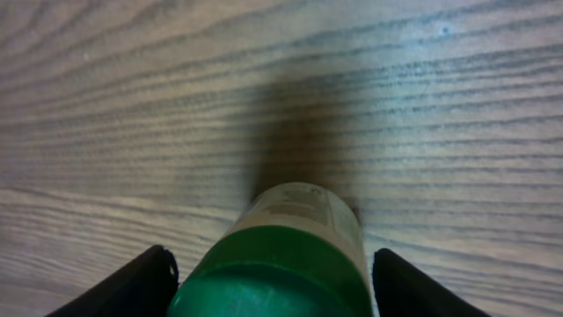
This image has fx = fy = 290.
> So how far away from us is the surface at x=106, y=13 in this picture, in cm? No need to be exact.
That's 17 centimeters.
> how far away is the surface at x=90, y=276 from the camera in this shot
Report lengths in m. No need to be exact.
That's 0.20 meters.
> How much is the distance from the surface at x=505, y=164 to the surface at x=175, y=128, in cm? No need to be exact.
Roughly 17 centimeters in a straight line.
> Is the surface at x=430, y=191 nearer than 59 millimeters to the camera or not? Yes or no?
No
